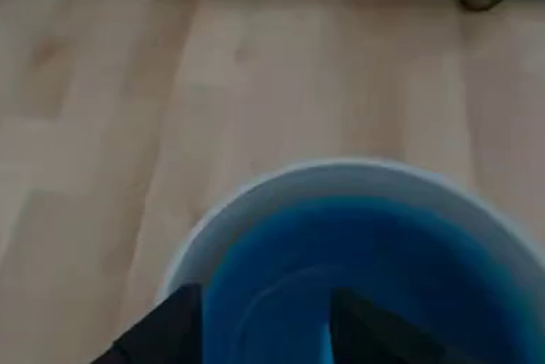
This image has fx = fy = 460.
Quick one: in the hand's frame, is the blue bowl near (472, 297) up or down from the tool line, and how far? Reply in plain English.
For the arm to point straight at the blue bowl near (472, 297), its up/down shift in the end effector's frame is 1.3 inches down.
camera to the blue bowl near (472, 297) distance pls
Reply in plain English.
The range from the camera to the blue bowl near (472, 297) is 7.1 inches.
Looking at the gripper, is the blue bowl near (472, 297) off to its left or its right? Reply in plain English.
To reach the blue bowl near (472, 297), the hand has to go right.
